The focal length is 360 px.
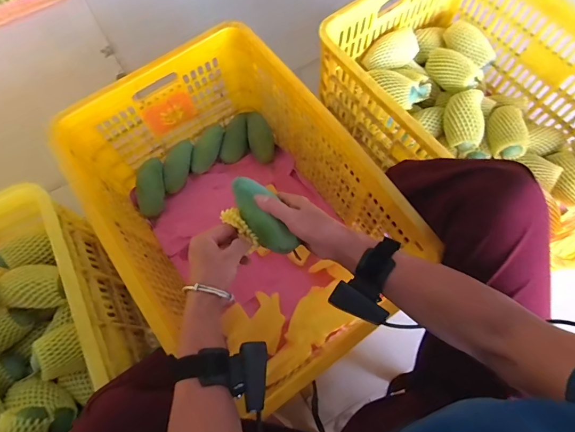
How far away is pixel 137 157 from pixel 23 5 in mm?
719

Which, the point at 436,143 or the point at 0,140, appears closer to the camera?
the point at 436,143

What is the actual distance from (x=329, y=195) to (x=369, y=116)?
0.605 feet

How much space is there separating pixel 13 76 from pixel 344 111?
1145 millimetres

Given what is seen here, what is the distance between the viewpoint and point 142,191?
81.9 centimetres

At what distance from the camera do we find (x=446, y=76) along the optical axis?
795mm

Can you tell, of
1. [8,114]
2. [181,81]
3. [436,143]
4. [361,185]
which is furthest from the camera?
[8,114]

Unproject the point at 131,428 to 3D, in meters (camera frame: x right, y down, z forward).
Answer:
(-0.172, 0.235, 0.394)

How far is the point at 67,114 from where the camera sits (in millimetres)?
628

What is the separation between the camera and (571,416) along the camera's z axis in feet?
0.69

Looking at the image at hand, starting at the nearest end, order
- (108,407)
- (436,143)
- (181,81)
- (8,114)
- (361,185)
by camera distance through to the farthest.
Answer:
1. (108,407)
2. (436,143)
3. (361,185)
4. (181,81)
5. (8,114)

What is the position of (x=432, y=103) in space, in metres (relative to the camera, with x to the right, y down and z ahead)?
(0.337, -0.259, 0.835)

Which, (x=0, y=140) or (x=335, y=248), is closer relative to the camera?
(x=335, y=248)

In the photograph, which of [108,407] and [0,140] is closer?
[108,407]

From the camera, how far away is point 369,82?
634 mm

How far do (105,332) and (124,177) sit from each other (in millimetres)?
386

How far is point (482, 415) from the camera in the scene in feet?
0.79

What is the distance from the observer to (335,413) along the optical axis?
0.73m

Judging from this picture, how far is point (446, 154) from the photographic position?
580 millimetres

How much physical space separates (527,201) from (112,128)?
0.70 meters

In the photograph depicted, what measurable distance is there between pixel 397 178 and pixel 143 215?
570mm

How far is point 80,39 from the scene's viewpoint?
1227mm

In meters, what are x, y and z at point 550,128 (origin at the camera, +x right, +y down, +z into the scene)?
(0.587, -0.195, 0.797)
